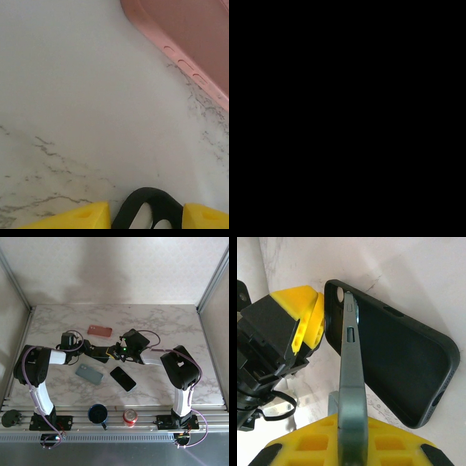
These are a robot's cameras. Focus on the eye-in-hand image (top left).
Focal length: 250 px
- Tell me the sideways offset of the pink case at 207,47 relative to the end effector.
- Measured sideways from the fingers, the position of the pink case at 207,47 is 3.9 cm to the right.
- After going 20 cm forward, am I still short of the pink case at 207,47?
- no
